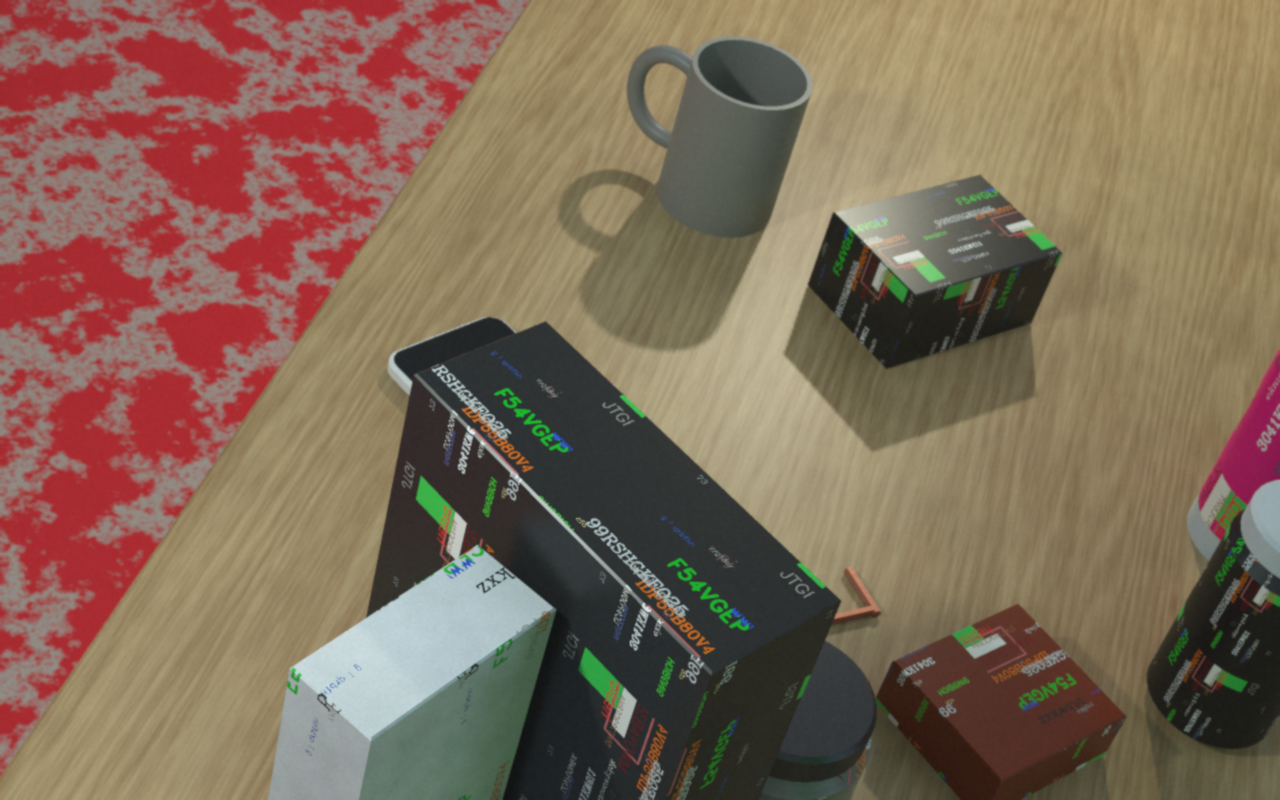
Of the box at (621, 570) and pixel (806, 552), the shallower in depth is the box at (621, 570).
Weighing the mug at (723, 133) against pixel (922, 741) for camera distance, the nearer is pixel (922, 741).
The estimated depth of pixel (822, 71) from the camera is 52.1in.
The depth at pixel (981, 140) is 51.4in.
The distance between the lens and pixel (778, 243) is 46.7in.
